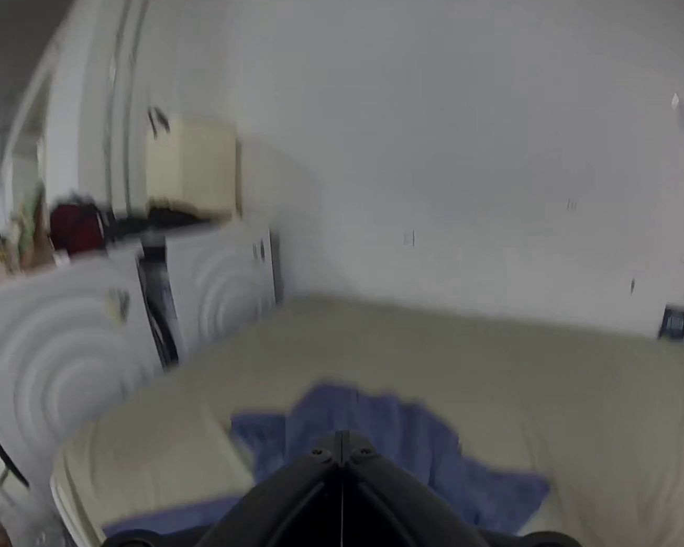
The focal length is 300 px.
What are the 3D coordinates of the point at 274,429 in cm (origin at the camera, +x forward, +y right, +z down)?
(37.8, -9.8, 22.1)

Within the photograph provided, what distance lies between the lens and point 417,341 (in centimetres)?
58.1

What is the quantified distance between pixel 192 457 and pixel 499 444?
0.44 meters

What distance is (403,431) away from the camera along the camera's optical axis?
14.48 inches

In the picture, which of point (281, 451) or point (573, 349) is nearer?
point (281, 451)

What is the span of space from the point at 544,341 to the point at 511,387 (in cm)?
19.6

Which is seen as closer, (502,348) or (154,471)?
(154,471)

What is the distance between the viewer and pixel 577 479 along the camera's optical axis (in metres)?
0.25

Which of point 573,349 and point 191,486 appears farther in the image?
point 573,349

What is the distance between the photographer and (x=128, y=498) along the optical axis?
0.810 ft

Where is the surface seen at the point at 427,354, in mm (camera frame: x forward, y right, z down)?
(540, 165, 154)

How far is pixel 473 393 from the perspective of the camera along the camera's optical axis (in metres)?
0.44

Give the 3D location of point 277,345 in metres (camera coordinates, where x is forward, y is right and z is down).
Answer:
(0.581, -0.132, 0.144)

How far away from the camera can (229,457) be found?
337mm

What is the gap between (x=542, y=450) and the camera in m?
0.31

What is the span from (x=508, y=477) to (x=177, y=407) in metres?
0.52

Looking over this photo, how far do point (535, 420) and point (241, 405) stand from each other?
1.562 ft

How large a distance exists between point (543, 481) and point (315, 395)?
36.4 cm

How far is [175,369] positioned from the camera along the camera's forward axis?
505 millimetres

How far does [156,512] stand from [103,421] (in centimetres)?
23.1

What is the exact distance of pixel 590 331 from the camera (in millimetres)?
569
